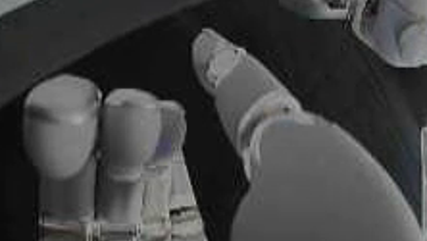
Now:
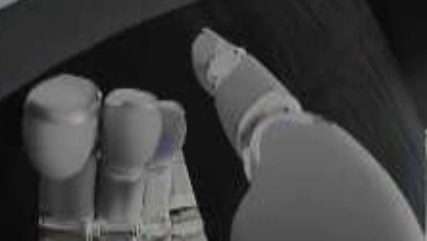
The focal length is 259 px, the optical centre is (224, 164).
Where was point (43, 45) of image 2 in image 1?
[31, 57]
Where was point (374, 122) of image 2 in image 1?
[370, 122]
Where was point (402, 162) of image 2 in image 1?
[399, 162]
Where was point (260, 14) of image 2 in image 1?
[255, 16]
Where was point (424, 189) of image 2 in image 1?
[420, 189]
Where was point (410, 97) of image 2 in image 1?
[406, 96]
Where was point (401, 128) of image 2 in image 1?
[397, 127]
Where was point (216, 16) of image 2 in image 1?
[215, 17]
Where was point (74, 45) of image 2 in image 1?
[63, 55]
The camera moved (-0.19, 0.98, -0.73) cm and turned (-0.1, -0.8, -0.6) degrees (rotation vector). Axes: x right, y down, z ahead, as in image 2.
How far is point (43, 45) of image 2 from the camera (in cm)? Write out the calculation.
Match in image 1: (31, 57)
Lens distortion: too large to triangulate
Depth by eye ≈ 21.0 cm
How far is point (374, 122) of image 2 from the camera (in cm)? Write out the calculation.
Match in image 1: (370, 122)
Lens distortion: too large to triangulate
Depth by eye ≈ 141.1 cm
